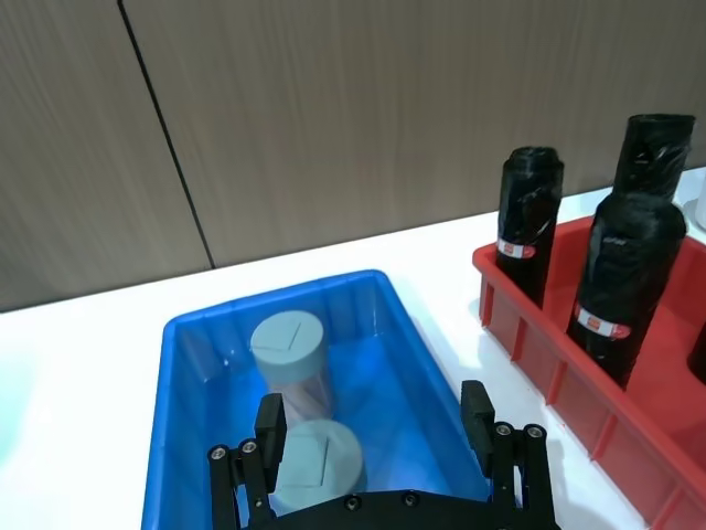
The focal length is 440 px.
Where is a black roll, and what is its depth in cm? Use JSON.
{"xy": [533, 171], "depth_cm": 29.9}
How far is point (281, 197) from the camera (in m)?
0.493
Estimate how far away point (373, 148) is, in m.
0.488
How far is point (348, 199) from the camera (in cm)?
51.4
